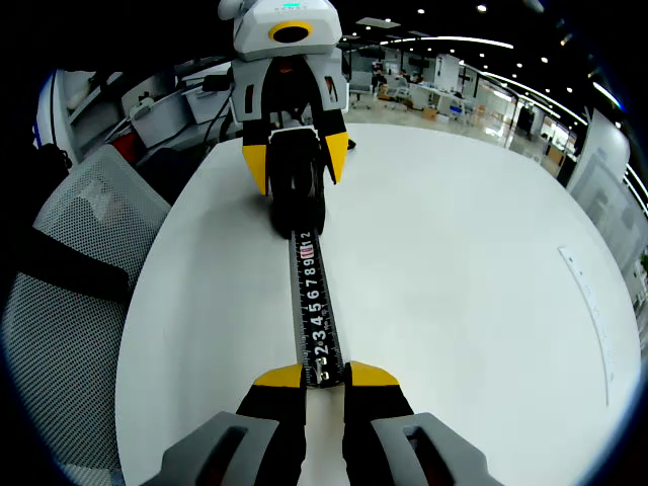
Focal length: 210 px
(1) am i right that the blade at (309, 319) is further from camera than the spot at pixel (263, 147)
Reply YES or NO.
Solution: NO
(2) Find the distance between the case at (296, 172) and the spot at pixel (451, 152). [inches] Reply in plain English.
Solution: The straight-line distance between the case at (296, 172) and the spot at pixel (451, 152) is 14.0 in.
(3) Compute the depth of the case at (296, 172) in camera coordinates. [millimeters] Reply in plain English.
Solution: Along the camera's viewing axis, the case at (296, 172) is 167 mm out.
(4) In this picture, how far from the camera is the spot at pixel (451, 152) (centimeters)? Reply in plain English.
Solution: The camera is separated from the spot at pixel (451, 152) by 34.1 cm.
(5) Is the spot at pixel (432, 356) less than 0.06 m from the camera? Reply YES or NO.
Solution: NO
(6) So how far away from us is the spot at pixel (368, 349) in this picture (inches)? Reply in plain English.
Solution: The camera sees the spot at pixel (368, 349) at a depth of 5.2 in.
